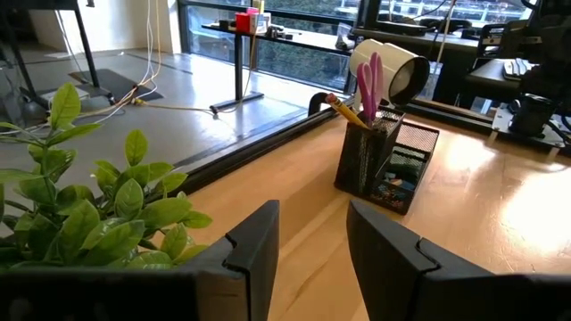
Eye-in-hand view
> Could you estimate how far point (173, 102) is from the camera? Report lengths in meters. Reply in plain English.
The camera sees point (173, 102) at a depth of 3.02 m.
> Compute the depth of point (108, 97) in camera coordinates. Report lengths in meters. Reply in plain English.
Along the camera's viewing axis, point (108, 97) is 2.85 m out.
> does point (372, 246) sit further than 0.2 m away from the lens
no
